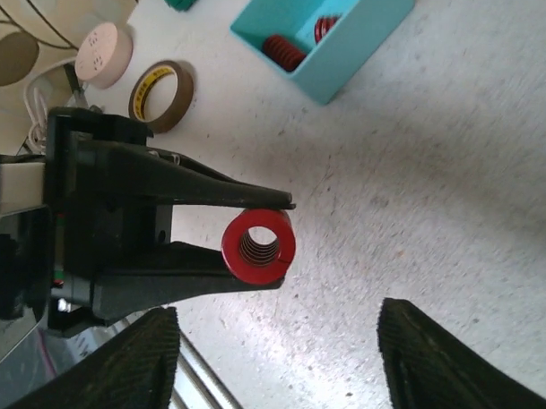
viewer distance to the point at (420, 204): 28.1 centimeters.
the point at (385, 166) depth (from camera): 30.1 centimeters.
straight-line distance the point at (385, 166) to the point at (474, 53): 11.9 centimeters.
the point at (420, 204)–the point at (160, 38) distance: 44.0 centimeters.
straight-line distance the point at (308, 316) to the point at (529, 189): 19.4 centimeters.
